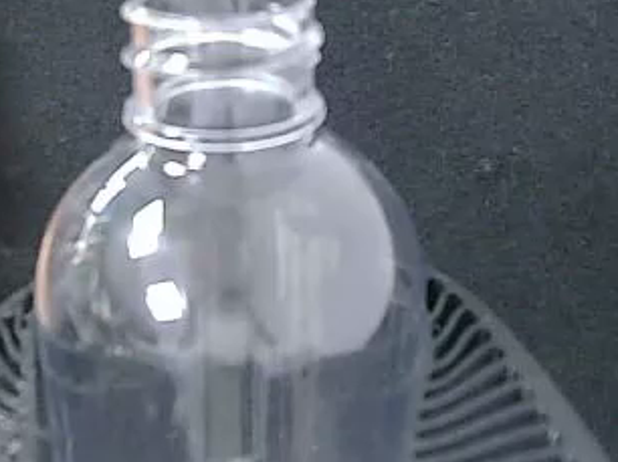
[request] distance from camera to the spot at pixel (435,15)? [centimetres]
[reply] That's 26.3 cm.
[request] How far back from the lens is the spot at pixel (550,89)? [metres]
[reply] Depth: 0.246 m.
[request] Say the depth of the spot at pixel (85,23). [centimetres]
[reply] Around 27.9 cm.
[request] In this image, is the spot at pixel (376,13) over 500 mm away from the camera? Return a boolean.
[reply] False
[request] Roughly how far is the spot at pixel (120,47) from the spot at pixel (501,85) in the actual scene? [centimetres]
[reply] About 11.3 cm, straight-line.
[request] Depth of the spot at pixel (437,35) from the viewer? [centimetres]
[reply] The camera is 25.9 cm from the spot at pixel (437,35).
